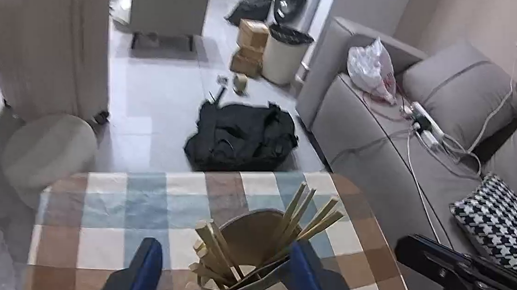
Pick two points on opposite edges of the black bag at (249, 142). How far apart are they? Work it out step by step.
Actual size: about 35.2 cm
Endpoints: (195, 124), (289, 156)
Size in pixels = sqrt((289 - 195)^2 + (156 - 124)^2) = 99 px
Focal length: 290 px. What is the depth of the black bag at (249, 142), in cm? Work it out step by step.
Distance = focal length * actual size / size in pixels = 290 * 35.2 / 99 = 103.1 cm
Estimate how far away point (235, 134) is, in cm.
100.9
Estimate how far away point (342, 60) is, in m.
0.940
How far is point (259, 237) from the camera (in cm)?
23.2
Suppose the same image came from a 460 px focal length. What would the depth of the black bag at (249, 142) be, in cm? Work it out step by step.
Distance = focal length * actual size / size in pixels = 460 * 35.2 / 99 = 163.6 cm
